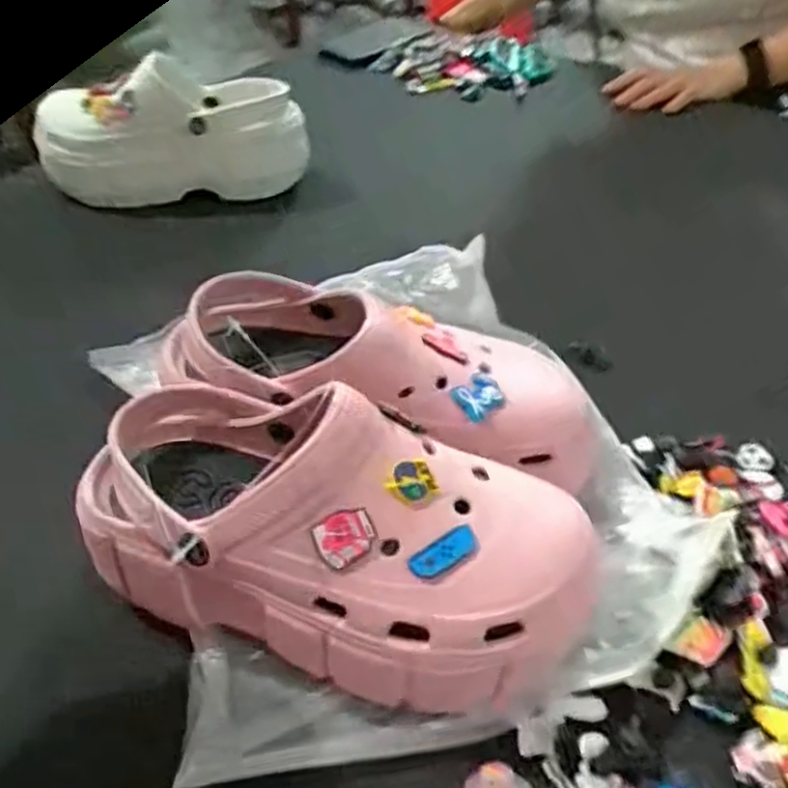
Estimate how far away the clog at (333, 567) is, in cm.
36.2
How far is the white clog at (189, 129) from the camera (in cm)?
69.6
